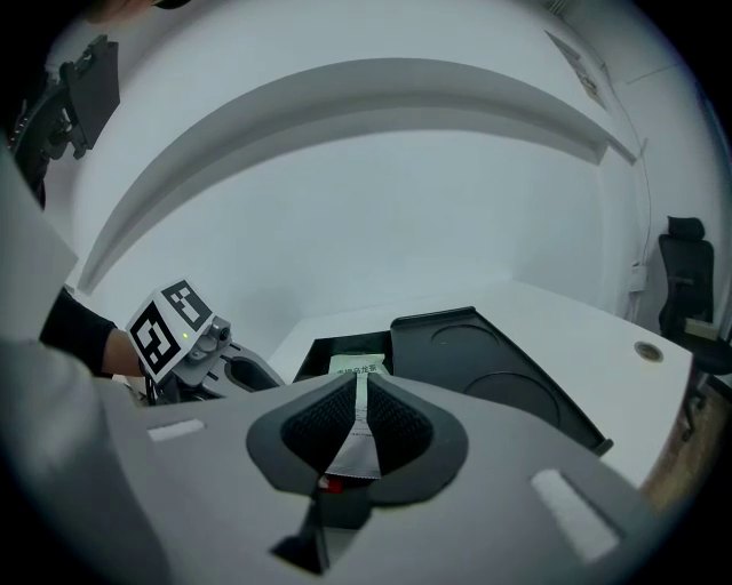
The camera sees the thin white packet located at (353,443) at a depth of 14.1 centimetres.
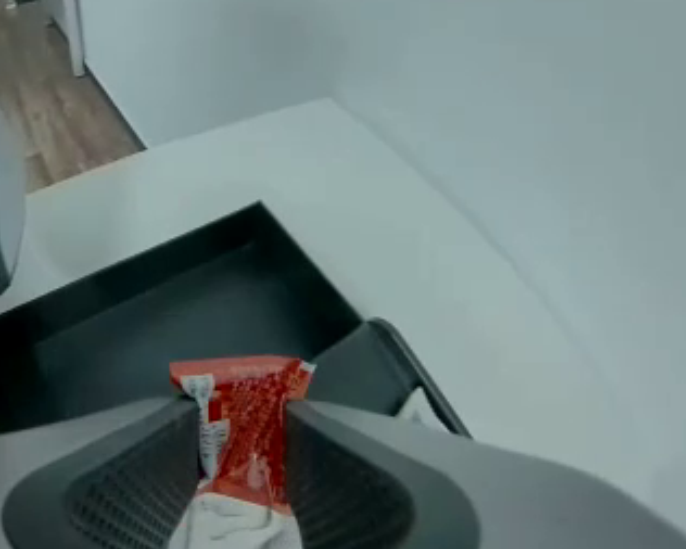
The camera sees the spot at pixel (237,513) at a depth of 12.3 centimetres.
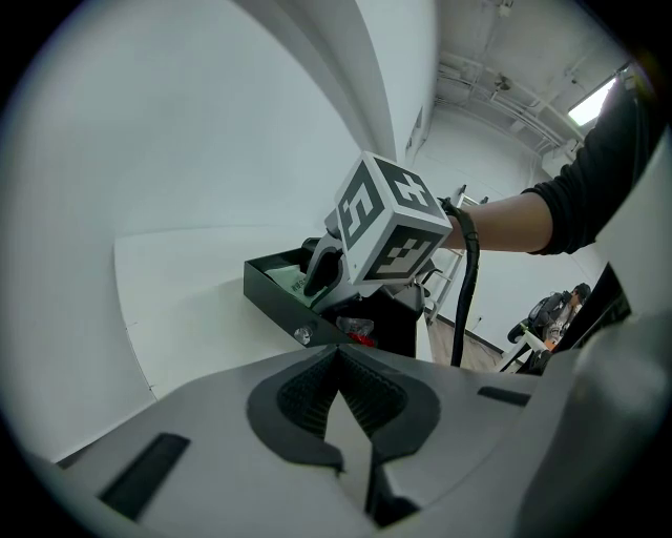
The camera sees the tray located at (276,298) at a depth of 18.3 centimetres.
